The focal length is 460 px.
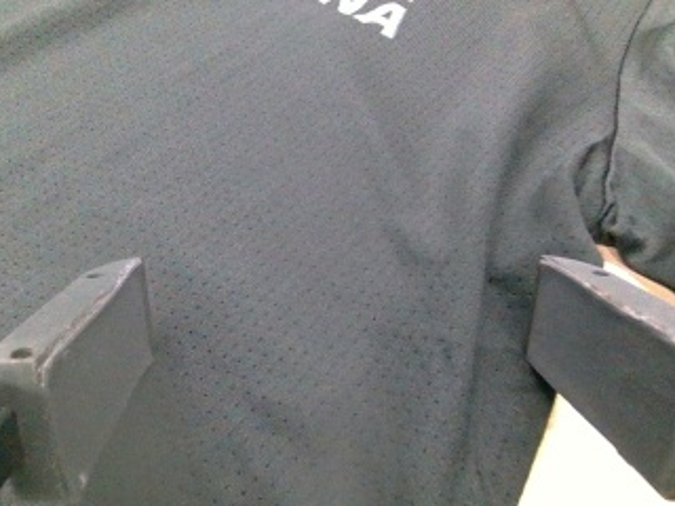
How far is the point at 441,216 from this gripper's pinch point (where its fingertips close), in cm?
3.7

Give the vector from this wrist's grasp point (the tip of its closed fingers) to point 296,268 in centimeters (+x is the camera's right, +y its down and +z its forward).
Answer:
(-0.9, -0.2, 0.6)

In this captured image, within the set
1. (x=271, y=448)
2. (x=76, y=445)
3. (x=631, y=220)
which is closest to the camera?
(x=76, y=445)

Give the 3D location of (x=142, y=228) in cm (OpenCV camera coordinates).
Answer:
(-5.3, -0.7, 11.9)

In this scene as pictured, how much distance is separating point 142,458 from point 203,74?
0.134 meters

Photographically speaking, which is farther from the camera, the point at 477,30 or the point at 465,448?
the point at 477,30

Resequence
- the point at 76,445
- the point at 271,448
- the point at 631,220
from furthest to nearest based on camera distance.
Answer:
1. the point at 631,220
2. the point at 271,448
3. the point at 76,445

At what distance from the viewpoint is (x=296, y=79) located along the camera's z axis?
16.9 cm

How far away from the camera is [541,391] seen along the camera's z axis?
101 millimetres

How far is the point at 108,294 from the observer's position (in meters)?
0.078

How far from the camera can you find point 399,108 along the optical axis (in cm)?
16.5

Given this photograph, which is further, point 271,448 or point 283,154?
point 283,154

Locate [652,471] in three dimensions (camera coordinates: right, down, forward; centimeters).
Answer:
(4.9, 3.4, 7.6)

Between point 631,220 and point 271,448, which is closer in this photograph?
point 271,448

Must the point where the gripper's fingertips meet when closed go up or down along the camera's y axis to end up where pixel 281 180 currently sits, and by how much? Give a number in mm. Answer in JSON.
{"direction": "up", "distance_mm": 29}

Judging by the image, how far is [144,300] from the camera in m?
0.093

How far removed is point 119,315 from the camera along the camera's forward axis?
0.266 ft

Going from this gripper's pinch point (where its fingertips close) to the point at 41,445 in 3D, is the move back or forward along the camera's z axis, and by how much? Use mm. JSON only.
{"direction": "back", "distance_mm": 53}

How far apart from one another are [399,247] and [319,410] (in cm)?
4.8

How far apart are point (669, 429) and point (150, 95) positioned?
169mm

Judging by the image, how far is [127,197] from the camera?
12.6 centimetres

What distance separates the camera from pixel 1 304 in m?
0.100

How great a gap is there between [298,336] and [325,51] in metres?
0.119

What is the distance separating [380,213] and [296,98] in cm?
6.4

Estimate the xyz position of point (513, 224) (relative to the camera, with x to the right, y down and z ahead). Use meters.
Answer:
(0.053, -0.009, 0.145)

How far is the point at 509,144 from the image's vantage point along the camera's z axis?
15.6cm
